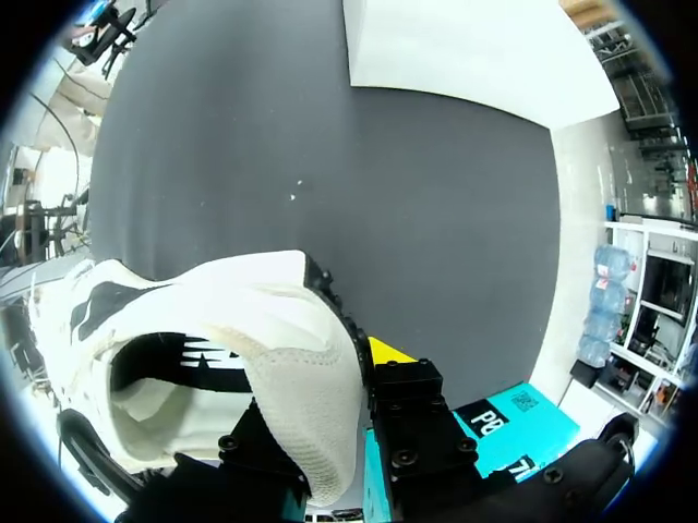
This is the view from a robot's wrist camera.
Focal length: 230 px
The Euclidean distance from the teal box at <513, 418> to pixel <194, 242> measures 17.8 inches.
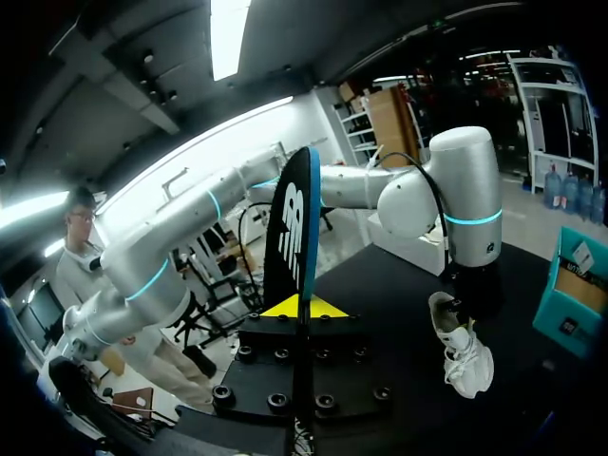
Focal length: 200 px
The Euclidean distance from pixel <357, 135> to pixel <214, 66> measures 172.1 inches.
